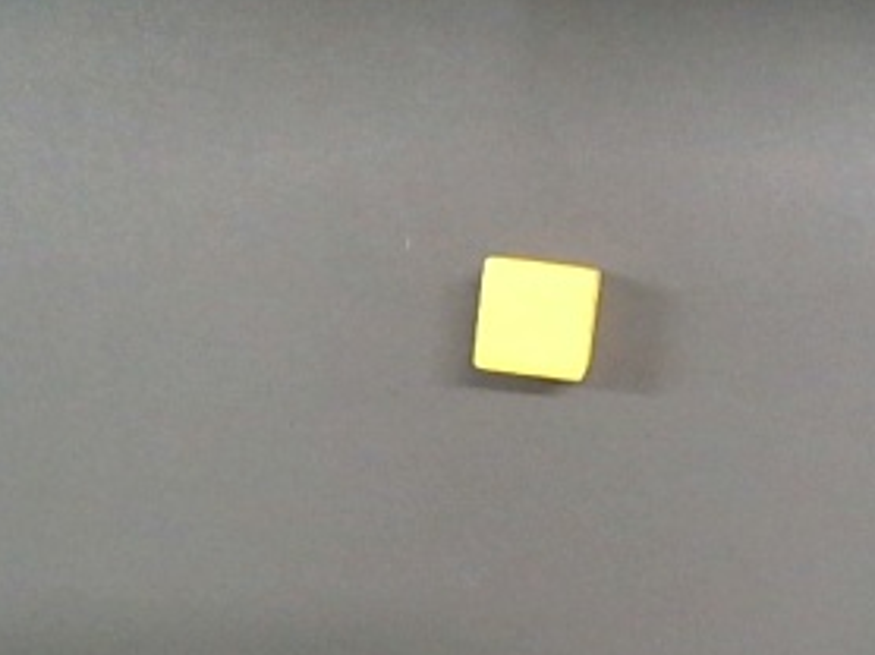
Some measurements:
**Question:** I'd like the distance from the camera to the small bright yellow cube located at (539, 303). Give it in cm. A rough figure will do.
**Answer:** 55 cm

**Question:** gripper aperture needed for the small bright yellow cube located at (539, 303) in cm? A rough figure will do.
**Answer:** 5 cm

